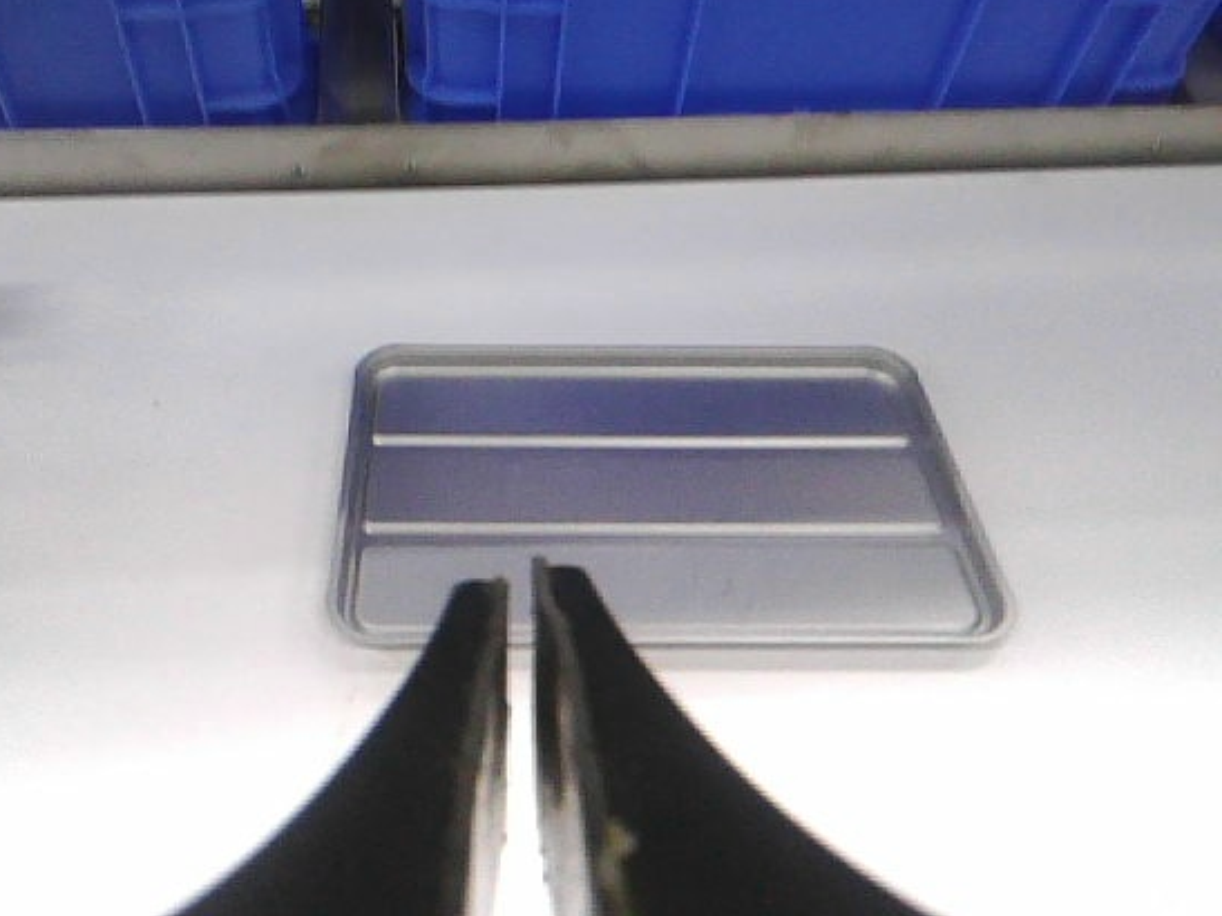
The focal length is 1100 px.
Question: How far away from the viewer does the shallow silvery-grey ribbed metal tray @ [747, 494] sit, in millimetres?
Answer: 424 millimetres.

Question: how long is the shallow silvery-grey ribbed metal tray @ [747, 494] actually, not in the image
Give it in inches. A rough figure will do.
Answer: 9 inches.

